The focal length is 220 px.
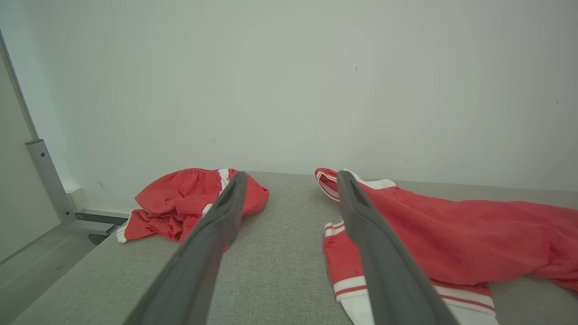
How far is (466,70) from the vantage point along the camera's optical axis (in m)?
0.56

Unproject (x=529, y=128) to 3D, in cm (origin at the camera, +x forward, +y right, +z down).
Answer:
(58.8, 69.4, -12.8)

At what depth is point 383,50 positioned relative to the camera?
560 millimetres

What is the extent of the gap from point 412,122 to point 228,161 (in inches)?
22.33

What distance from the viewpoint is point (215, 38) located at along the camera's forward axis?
1.905 feet

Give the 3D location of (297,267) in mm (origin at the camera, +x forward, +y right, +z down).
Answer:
(270, 10, 118)

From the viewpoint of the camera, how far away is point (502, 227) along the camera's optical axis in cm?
28.4

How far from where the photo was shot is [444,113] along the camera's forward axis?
1.967ft

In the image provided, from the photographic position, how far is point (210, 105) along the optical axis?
64.5 cm

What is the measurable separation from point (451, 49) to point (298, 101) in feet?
1.38

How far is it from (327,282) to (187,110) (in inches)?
24.57

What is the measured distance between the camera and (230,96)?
2.074ft

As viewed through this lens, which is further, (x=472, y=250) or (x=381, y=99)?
(x=381, y=99)

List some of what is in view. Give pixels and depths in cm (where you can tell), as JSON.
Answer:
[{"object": "garment", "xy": [451, 235], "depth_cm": 24.1}, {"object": "metal frame post", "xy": [45, 180]}]

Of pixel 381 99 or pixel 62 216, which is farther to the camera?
pixel 62 216

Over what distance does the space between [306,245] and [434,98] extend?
0.57m

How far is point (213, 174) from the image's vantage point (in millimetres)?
426

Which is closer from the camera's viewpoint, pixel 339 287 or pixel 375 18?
pixel 339 287
